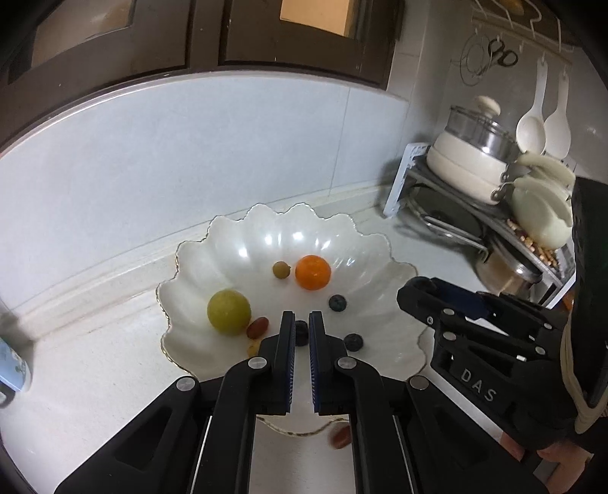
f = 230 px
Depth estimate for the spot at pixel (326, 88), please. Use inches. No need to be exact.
10 in.
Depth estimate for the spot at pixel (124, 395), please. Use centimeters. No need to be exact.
17 cm.
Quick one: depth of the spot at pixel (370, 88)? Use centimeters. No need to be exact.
33 cm.
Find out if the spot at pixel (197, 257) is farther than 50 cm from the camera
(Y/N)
N.
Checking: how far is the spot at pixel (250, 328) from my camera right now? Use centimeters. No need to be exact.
24 cm.
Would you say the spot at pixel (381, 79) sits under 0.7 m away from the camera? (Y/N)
Y.
